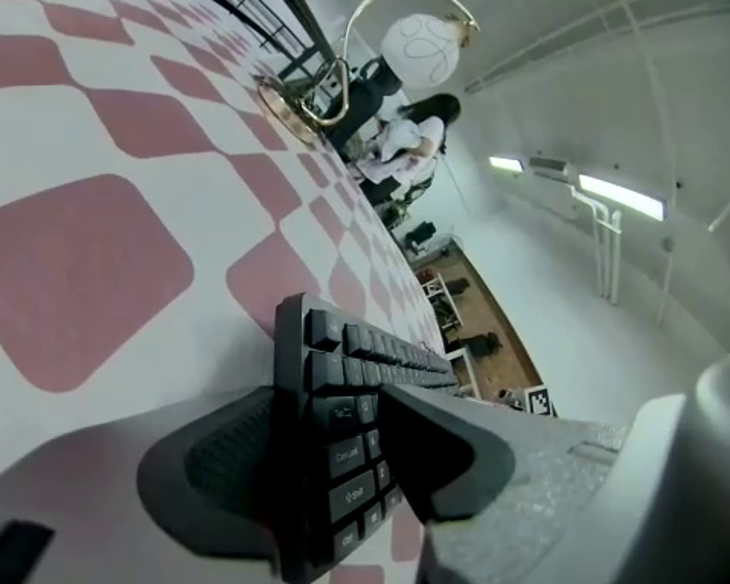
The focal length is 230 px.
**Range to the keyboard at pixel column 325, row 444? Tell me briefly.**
The distance between the lens and the keyboard at pixel column 325, row 444 is 9.0 centimeters.

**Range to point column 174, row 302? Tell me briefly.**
The distance between the lens and point column 174, row 302 is 7.9 centimeters.

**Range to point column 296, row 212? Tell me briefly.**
The distance between the lens and point column 296, row 212 is 21.0 centimeters.

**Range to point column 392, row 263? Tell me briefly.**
The distance between the lens and point column 392, row 263 is 53.6 centimeters.

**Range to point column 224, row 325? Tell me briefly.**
The distance between the lens and point column 224, row 325 is 10.0 centimeters.

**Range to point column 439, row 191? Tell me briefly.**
The distance between the lens and point column 439, row 191 is 534.0 centimeters.

